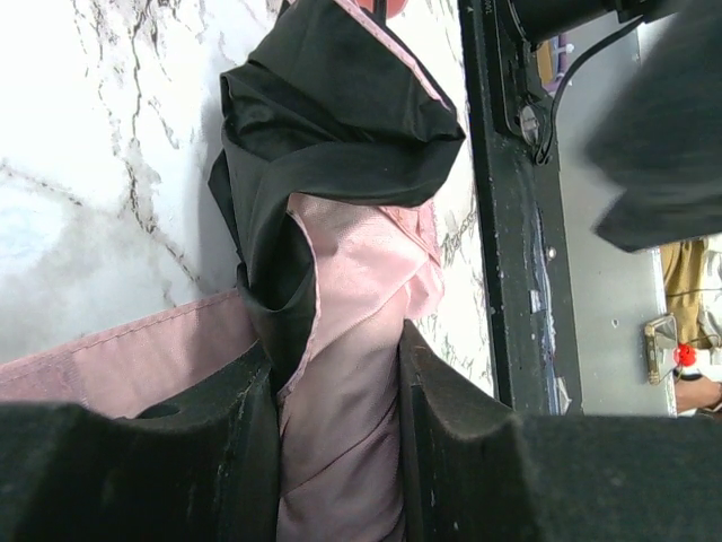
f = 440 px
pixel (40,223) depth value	0.10 m
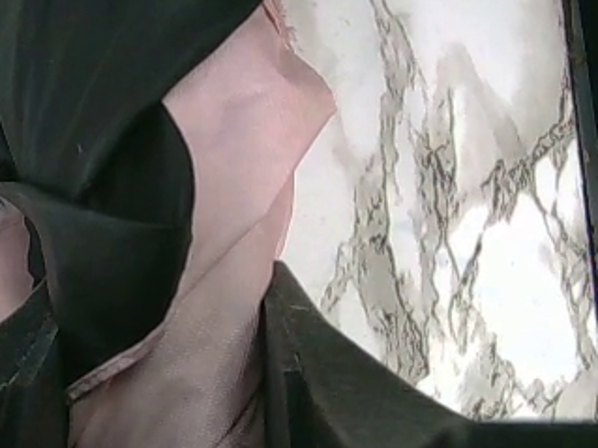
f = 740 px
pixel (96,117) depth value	0.11 m
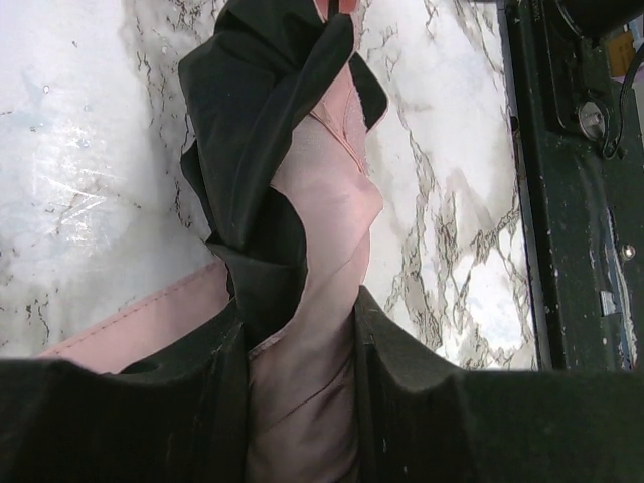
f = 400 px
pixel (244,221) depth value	0.11 m
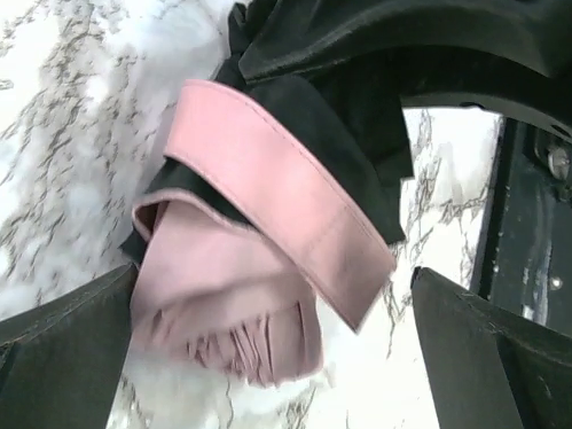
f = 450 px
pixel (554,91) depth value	0.12 m
